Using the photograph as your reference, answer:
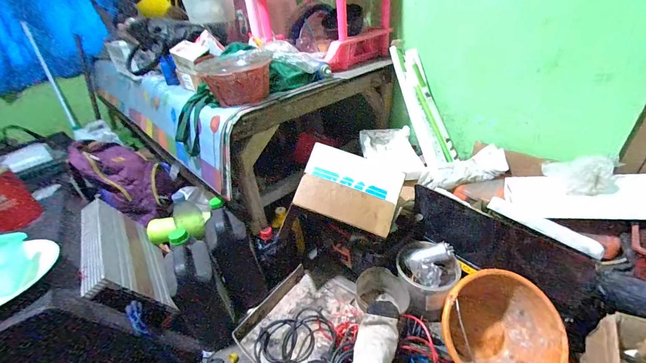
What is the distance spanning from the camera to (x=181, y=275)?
0.737 m

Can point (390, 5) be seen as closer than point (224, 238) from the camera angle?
No

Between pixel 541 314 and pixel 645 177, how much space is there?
0.431 metres

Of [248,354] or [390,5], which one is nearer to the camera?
[248,354]

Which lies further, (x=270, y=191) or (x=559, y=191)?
(x=270, y=191)

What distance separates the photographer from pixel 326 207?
75.8 centimetres

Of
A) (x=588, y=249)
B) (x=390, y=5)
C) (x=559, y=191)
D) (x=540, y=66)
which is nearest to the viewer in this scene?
(x=588, y=249)

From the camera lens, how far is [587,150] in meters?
0.781

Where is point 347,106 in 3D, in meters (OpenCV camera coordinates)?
(0.092, -0.278, 1.040)

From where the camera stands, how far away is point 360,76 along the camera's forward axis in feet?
3.286

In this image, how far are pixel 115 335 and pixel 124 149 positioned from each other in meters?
0.876

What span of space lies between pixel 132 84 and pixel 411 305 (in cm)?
145.0

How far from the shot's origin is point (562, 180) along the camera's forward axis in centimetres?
74.3

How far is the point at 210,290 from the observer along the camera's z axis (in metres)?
0.816

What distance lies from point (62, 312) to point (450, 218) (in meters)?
0.946

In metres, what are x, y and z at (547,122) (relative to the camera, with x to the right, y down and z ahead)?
(0.668, -0.176, 0.837)

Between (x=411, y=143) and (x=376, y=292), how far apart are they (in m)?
0.571

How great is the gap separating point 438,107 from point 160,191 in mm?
1173

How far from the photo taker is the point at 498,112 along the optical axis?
93.2 centimetres

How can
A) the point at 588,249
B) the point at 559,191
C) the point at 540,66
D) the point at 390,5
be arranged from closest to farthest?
the point at 588,249 → the point at 559,191 → the point at 540,66 → the point at 390,5

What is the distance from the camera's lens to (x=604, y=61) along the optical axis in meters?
0.705

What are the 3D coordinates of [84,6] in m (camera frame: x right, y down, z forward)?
(-1.486, -1.091, 1.750)

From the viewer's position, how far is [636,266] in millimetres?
640
